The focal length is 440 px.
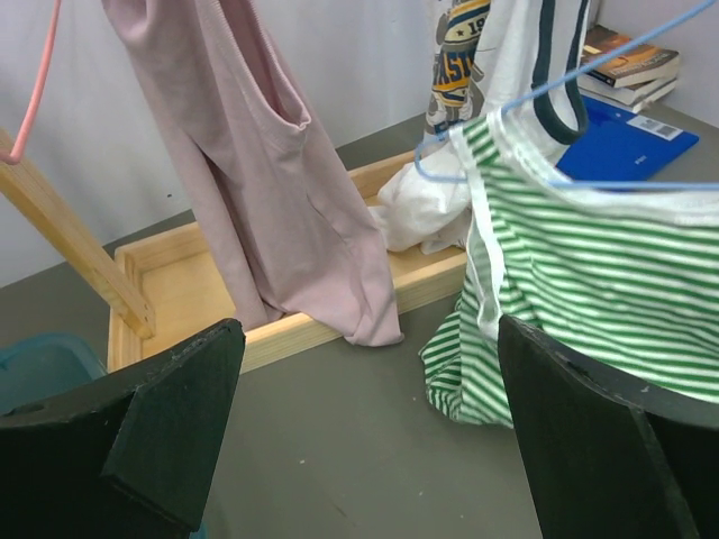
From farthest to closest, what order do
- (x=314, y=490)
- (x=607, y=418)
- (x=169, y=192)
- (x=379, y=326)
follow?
(x=169, y=192) → (x=379, y=326) → (x=314, y=490) → (x=607, y=418)

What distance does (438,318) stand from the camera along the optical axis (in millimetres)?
523

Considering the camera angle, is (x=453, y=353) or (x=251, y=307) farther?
(x=251, y=307)

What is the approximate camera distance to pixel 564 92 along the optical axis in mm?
386

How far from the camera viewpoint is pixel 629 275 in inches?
12.33

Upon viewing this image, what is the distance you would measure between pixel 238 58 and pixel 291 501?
378 millimetres

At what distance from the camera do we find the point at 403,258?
58.6 centimetres

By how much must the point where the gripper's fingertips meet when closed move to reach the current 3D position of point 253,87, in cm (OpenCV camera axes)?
(-7.6, -14.2, 14.2)

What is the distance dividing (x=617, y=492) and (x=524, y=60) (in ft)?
1.31

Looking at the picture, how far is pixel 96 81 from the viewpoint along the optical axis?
55.3 centimetres

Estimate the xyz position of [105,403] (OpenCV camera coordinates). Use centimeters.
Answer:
(-4.6, 2.3, 7.6)

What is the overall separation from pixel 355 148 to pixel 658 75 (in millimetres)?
526

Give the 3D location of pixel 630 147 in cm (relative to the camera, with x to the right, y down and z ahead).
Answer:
(39.6, -18.3, 64.8)

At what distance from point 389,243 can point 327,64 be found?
0.32 meters

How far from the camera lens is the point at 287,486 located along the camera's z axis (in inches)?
16.53

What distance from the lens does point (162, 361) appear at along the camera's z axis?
0.10 meters

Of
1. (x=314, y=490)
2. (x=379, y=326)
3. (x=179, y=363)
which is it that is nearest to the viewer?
(x=179, y=363)

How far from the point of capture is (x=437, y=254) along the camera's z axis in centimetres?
58.3

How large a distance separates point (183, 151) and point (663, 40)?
830 millimetres

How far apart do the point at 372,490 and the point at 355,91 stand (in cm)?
60.6

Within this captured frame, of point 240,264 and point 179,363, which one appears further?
point 240,264

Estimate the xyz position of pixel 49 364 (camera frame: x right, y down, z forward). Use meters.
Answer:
(-0.347, 0.103, 0.477)

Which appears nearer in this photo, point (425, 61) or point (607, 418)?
point (607, 418)

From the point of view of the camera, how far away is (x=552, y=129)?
38.7 cm

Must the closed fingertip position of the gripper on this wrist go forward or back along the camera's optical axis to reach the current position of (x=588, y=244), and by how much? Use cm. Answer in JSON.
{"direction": "forward", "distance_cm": 17.5}

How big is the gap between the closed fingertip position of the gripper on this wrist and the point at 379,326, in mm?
332

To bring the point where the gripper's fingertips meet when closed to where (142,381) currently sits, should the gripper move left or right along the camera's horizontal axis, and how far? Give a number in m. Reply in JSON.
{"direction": "left", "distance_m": 0.047}
